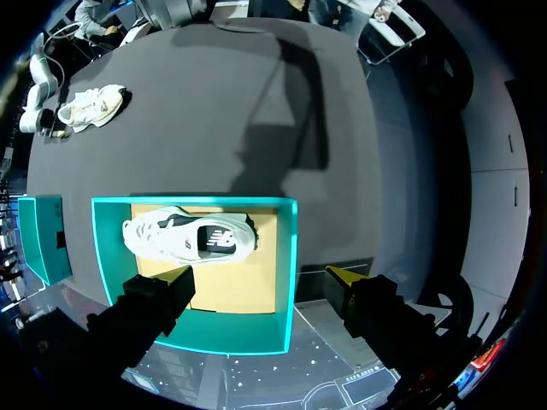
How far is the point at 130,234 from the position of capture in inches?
11.50

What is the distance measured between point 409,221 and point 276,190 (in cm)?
151.5

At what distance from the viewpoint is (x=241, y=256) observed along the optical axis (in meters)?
0.28

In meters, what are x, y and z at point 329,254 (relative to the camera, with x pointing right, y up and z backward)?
(0.149, -0.120, -0.407)

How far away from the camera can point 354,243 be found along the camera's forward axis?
41.4 centimetres

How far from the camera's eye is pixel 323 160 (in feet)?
1.30

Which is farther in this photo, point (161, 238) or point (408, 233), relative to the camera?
point (408, 233)

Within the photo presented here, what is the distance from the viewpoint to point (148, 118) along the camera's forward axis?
0.35 m

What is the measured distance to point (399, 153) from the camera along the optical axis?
3.991 feet

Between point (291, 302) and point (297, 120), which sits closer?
point (291, 302)

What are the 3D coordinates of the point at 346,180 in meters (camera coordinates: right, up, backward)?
(0.190, 0.057, -0.405)

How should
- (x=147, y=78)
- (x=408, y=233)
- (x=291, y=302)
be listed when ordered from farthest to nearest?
1. (x=408, y=233)
2. (x=147, y=78)
3. (x=291, y=302)

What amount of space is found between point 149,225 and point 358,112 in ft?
1.87

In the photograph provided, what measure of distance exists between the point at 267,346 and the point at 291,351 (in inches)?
8.32

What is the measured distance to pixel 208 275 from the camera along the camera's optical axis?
37.8 cm

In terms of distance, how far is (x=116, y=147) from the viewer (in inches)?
13.58

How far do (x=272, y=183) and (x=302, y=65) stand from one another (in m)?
0.35

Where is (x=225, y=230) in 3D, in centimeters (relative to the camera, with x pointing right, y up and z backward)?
(-7.9, -4.8, -33.2)

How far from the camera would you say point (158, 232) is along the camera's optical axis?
285 millimetres

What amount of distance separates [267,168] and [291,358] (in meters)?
0.56

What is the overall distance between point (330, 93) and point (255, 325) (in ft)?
1.98

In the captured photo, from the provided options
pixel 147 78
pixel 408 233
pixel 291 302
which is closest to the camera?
pixel 291 302

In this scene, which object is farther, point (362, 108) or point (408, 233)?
point (408, 233)
